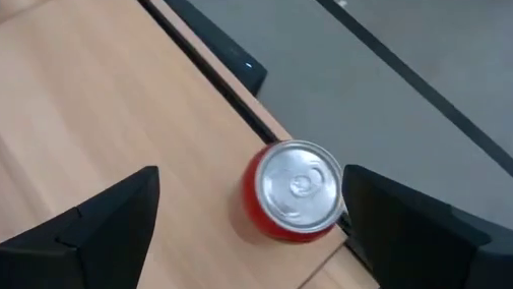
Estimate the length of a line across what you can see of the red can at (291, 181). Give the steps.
Physical size ≈ 6.0 cm
Edge pixels: (288, 140), (296, 242)
Size in the image = √((296 - 288)² + (242 - 140)²) = 102 px
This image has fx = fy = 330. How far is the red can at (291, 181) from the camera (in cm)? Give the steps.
Depth = focal length · physical size / size in the image = 330 · 6.0 / 102 = 19.4 cm
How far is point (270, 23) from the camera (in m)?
1.475
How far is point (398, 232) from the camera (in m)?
0.079
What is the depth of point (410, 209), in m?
0.075
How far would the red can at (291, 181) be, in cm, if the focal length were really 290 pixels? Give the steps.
Depth = focal length · physical size / size in the image = 290 · 6.0 / 102 = 17.1 cm
